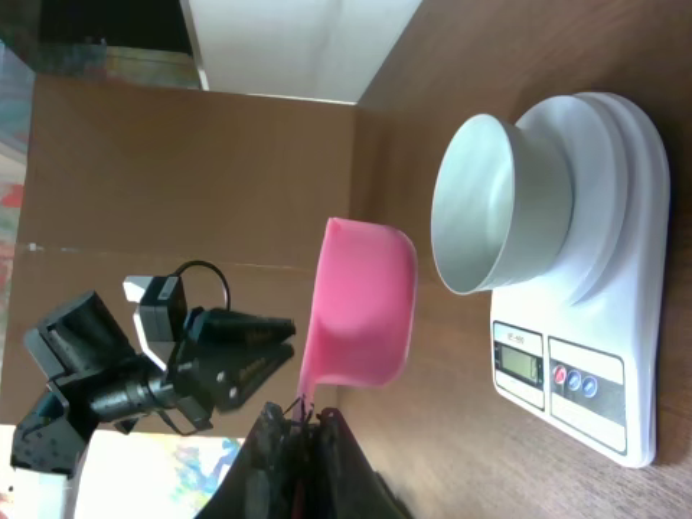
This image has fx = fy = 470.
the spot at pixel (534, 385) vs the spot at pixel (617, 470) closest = The spot at pixel (617, 470).
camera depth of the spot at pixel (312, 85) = 105 cm.
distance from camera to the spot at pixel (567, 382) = 31 cm.
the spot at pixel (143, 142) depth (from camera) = 106 cm.
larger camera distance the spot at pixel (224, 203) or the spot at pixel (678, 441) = The spot at pixel (224, 203).
